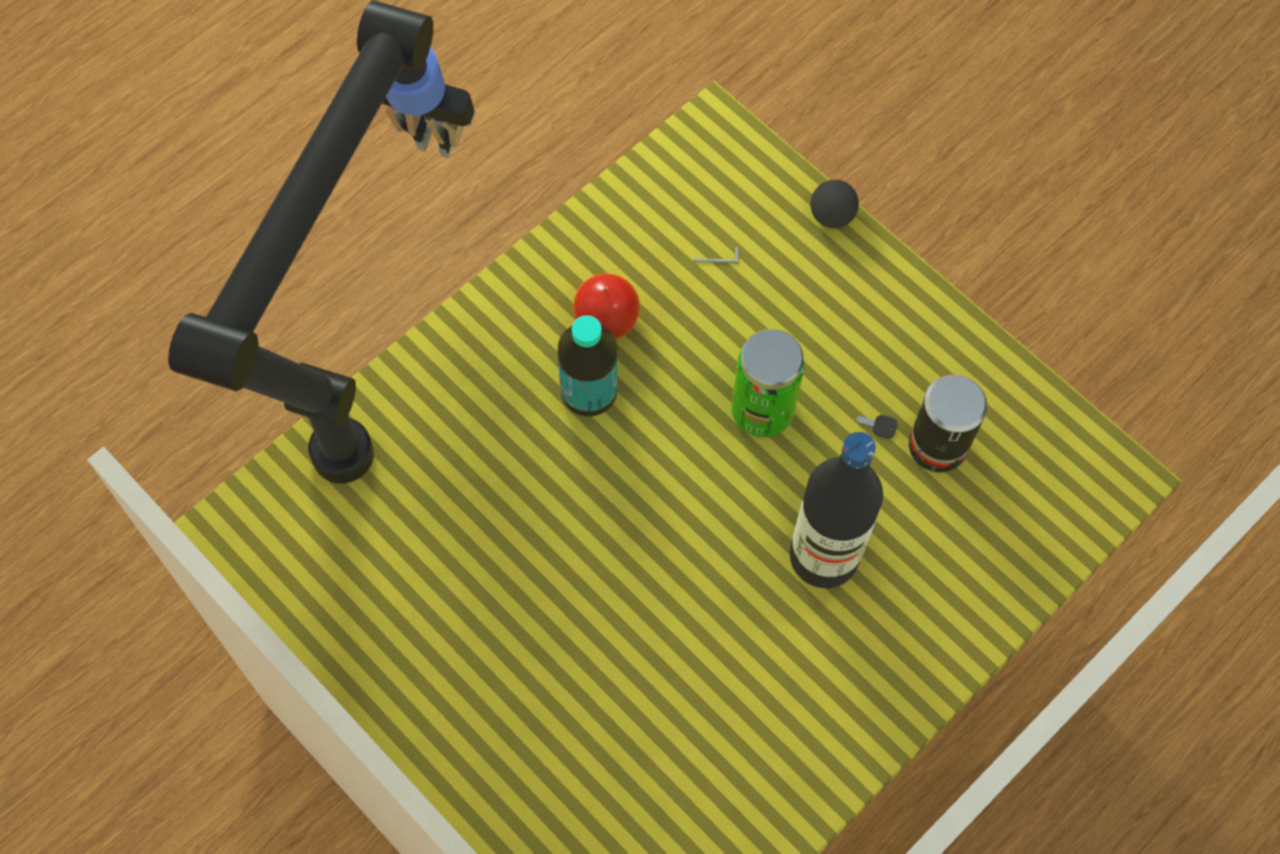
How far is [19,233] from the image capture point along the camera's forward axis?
2856mm

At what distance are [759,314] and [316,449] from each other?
524 mm

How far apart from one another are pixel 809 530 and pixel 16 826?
1.359 metres

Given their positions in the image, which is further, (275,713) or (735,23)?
(735,23)

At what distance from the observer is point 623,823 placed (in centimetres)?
176.7

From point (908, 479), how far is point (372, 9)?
76.6cm

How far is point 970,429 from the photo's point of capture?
181.6 cm

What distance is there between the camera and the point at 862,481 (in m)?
1.653

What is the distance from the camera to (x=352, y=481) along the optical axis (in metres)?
1.907

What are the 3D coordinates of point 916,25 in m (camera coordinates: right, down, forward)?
(0.482, -0.701, 3.040)

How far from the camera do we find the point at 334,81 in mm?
2981

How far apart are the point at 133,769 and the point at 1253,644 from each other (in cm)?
165.4

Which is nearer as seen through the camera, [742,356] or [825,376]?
[742,356]

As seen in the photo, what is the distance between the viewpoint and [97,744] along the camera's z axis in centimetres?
251.9

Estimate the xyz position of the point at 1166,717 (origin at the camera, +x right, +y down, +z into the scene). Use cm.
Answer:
(77.1, 42.5, 255.2)

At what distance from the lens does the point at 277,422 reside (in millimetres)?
2725

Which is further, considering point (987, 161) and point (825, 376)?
point (987, 161)

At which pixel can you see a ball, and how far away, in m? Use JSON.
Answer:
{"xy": [834, 203], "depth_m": 1.999}
